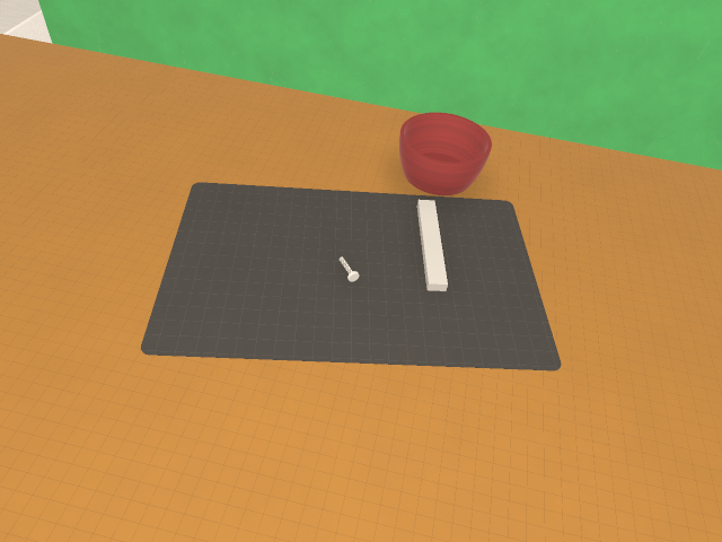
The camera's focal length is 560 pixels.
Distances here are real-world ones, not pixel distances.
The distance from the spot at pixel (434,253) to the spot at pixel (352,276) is 3.9 inches.
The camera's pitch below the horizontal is 46 degrees.
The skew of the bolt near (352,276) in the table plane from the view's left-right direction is 62 degrees.
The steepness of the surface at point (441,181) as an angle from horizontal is 78 degrees.
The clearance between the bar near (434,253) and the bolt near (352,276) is 2.8 inches.
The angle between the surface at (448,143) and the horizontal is 73 degrees.
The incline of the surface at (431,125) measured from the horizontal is 83 degrees.
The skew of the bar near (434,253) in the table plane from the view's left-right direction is 90 degrees.
